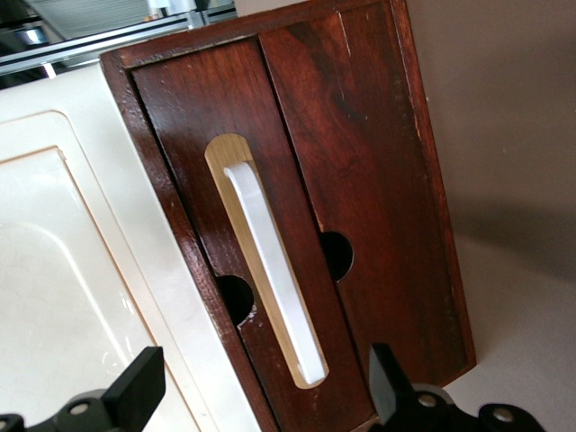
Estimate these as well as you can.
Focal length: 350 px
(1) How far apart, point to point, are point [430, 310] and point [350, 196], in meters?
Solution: Around 0.130 meters
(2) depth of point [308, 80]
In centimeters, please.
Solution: Around 23.2 centimeters
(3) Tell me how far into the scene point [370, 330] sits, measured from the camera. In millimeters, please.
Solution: Around 286 millimeters
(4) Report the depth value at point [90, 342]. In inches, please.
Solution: Around 9.0 inches
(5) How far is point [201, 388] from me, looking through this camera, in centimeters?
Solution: Around 25.6 centimeters
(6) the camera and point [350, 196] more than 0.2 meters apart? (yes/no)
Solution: Yes
